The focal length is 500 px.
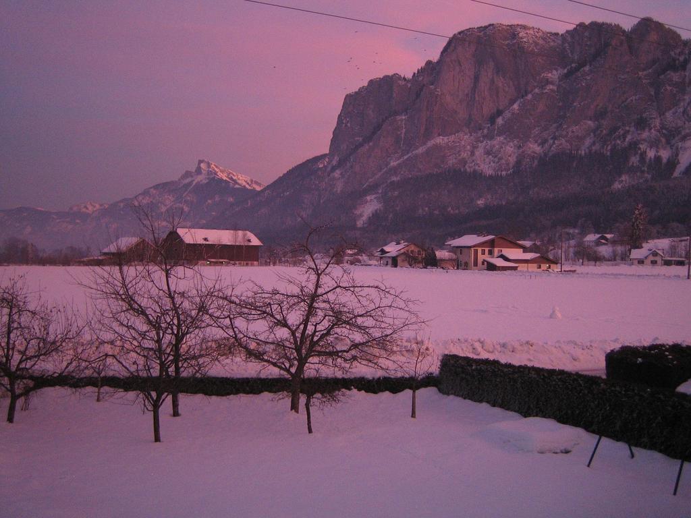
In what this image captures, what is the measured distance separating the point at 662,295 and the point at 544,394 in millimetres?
37153

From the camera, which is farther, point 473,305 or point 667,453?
point 473,305

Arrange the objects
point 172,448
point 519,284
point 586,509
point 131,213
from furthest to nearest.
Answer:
point 519,284, point 131,213, point 172,448, point 586,509

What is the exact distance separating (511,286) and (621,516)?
46.8 m

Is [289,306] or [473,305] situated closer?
[289,306]

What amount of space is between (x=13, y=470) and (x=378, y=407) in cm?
898

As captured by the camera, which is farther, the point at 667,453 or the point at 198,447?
the point at 198,447

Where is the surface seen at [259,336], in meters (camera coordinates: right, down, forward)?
(-3.54, 3.18, 20.73)

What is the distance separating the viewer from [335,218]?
46.5 feet

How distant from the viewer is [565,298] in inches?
1615

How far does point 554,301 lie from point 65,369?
34.4 m

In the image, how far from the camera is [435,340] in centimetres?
2169

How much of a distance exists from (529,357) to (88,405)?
15.2 meters

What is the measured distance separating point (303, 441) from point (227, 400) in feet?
14.9

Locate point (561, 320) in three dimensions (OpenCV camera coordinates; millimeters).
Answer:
(12452, 3527, 29094)

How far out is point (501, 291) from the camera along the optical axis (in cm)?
4678

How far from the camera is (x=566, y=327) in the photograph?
26.5m

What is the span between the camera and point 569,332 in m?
25.0

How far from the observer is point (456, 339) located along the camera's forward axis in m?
21.3

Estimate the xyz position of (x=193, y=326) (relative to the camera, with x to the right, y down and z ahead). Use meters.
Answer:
(-3.89, 1.72, 12.89)

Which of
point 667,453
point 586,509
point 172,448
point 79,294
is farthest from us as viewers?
point 79,294

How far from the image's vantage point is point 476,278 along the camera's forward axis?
65.6m

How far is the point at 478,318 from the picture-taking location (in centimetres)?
2986
